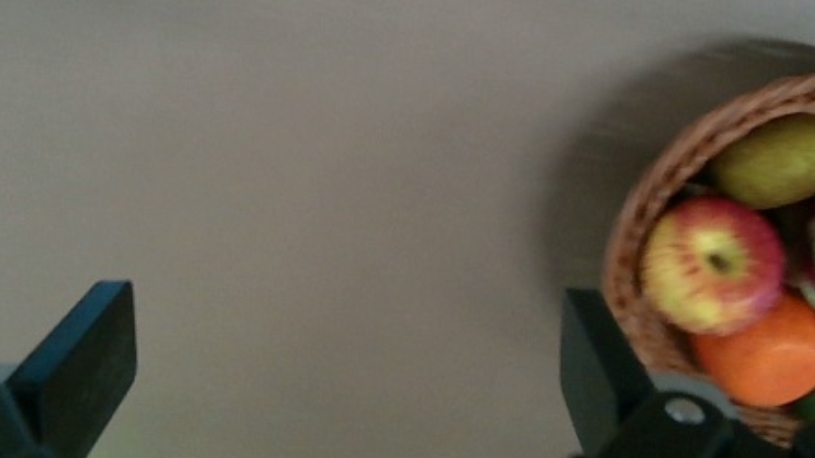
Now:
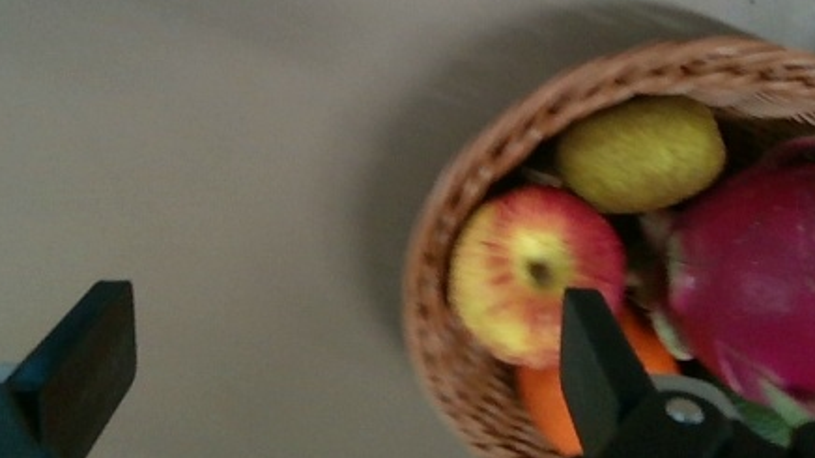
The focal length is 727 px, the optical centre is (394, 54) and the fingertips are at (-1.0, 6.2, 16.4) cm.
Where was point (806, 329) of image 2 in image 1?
out of view
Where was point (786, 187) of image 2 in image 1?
out of view
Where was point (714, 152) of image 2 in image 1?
out of view
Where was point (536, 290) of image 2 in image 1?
[720, 276]
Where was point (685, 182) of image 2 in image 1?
out of view
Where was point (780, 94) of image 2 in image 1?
out of view
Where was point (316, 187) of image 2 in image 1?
[504, 216]
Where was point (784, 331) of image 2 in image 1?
out of view
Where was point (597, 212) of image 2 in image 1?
[750, 210]
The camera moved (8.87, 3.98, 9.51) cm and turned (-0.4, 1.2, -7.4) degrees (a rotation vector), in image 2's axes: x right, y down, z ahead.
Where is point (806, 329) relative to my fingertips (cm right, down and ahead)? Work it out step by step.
In image 1: out of view, so can't triangulate
Depth ≈ 25.8 cm
Right of the camera ≈ 14.8 cm
Down from the camera ≈ 9.9 cm
Offset = (right, down, depth) - fingertips = (14.8, 9.9, 25.8) - (-1.0, 6.2, 16.4) = (15.8, 3.7, 9.4) cm
If I closed now, would that point be between the fingertips? no
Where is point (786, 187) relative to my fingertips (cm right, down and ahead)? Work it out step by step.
In image 1: out of view, so can't triangulate
Depth ≈ 28.2 cm
Right of the camera = (x - centre x) · depth / focal length = (786 - 394) · 28.2 / 727 = 15.2 cm
Down from the camera = (y - centre y) · depth / focal length = (187 - 54) · 28.2 / 727 = 5.2 cm
Offset = (right, down, depth) - fingertips = (15.2, 5.2, 28.2) - (-1.0, 6.2, 16.4) = (16.2, -1.0, 11.8) cm
If I closed now, would that point be between the fingertips? no
